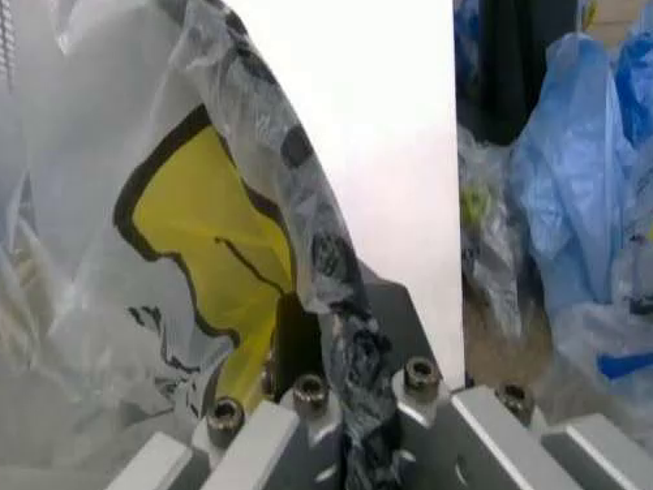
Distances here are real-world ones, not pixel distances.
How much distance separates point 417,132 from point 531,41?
432mm

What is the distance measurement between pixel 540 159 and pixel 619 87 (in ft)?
0.403

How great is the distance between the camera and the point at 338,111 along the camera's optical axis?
1.451 feet

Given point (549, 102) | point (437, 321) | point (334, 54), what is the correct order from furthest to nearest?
point (549, 102) > point (437, 321) > point (334, 54)

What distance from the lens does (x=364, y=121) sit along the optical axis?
0.453 metres

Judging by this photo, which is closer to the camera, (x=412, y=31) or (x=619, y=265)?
(x=412, y=31)

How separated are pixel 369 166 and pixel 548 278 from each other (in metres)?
0.371

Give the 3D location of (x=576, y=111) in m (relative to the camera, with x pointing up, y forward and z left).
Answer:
(0.142, 0.644, -0.354)

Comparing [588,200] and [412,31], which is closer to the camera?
[412,31]

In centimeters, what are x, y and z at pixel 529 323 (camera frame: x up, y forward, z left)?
(-9.4, 69.9, -32.1)

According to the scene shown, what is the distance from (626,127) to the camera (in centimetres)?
64.4

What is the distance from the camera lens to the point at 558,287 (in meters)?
0.675

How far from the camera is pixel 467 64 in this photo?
120.1 centimetres

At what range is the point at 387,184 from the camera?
1.584 feet

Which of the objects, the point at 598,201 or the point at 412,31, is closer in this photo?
the point at 412,31

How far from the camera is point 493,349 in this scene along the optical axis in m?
0.679

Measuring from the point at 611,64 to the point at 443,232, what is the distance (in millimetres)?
358

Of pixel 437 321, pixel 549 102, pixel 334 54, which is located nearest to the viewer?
pixel 334 54

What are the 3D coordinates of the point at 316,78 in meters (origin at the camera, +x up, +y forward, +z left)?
(0.123, 0.426, 0.011)

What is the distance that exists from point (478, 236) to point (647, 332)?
0.244m

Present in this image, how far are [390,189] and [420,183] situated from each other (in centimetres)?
3.6

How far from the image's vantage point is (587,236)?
24.98 inches

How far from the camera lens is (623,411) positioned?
0.485 m
